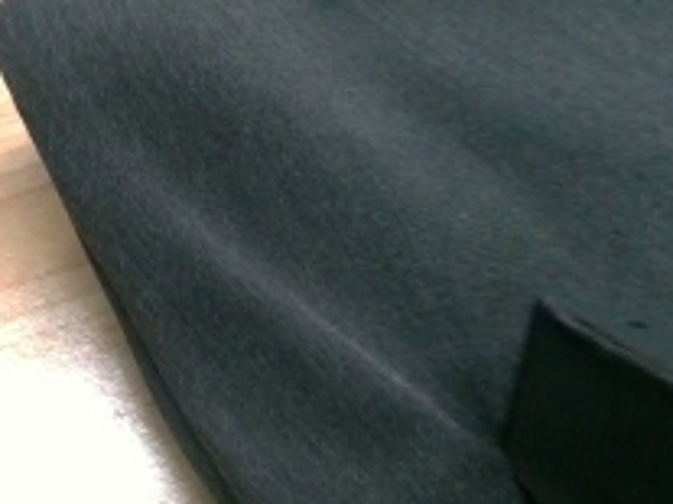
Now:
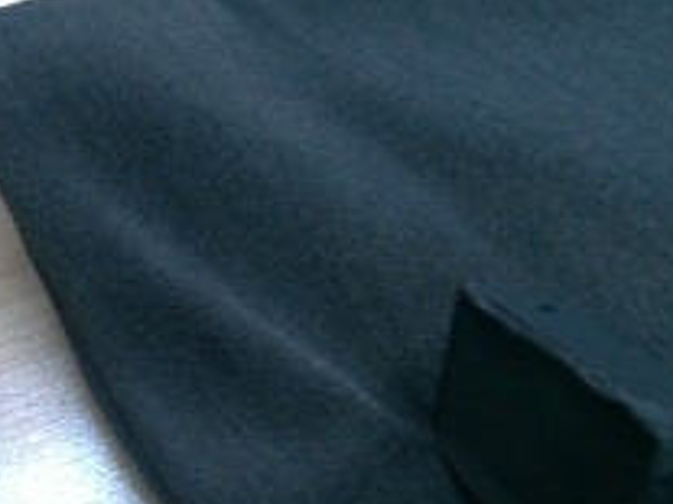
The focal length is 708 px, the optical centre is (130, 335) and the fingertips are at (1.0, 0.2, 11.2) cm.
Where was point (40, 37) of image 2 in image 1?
[101, 17]
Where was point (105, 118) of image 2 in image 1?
[170, 110]
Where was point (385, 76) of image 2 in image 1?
[457, 59]
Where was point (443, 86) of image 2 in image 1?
[520, 70]
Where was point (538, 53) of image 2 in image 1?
[621, 31]
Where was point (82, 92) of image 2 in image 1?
[146, 80]
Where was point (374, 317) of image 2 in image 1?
[445, 327]
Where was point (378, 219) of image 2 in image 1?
[451, 220]
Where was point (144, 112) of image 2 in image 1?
[211, 103]
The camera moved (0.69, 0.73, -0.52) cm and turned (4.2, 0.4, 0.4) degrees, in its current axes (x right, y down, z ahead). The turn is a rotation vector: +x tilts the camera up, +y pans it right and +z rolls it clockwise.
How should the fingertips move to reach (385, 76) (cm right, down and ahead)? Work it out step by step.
Same point in image 1: (457, 59)
Lens distortion: small
Corrected for the turn = (457, 59) rotated by (-4.2, -0.4, -0.4) degrees = (441, 116)
Parallax in x = 441 - 385 = 56 px
Pixels from centre = 441 - 130 = 311 px
Depth = (focal length · move right - pixels from centre · move ahead) / parallax = (708 · 0.69 - 311 · (-0.52)) / 56 = (488.52 - (-161.72)) / 56 = 650.24 / 56 = 11.6 cm
Right of the camera = (x - centre x) · depth / focal length = (385 - 130) · 11.6 / 708 = 4.2 cm
Down from the camera = (y - centre y) · depth / focal length = (76 - 335) · 11.6 / 708 = -4.2 cm
From the fingertips = (right, down, depth) - fingertips = (4.2, -4.2, 11.6) - (1.0, 0.2, 11.2) = (3.2, -4.4, 0.4) cm
Is that point where the fingertips would close? no
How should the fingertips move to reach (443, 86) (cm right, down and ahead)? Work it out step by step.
Same point in image 1: (520, 70)
Lens distortion: small
Corrected for the turn = (520, 70) rotated by (-4.2, -0.4, -0.4) degrees = (503, 126)
Parallax in x = 503 - 443 = 60 px
Pixels from centre = 503 - 130 = 373 px
Depth = (focal length · move right - pixels from centre · move ahead) / parallax = (708 · 0.69 - 373 · (-0.52)) / 60 = (488.52 - (-193.96)) / 60 = 682.48 / 60 = 11.4 cm
Right of the camera = (x - centre x) · depth / focal length = (443 - 130) · 11.4 / 708 = 5.0 cm
Down from the camera = (y - centre y) · depth / focal length = (86 - 335) · 11.4 / 708 = -4.0 cm
From the fingertips = (right, down, depth) - fingertips = (5.0, -4.0, 11.4) - (1.0, 0.2, 11.2) = (4.0, -4.2, 0.2) cm
Is that point where the fingertips would close? no
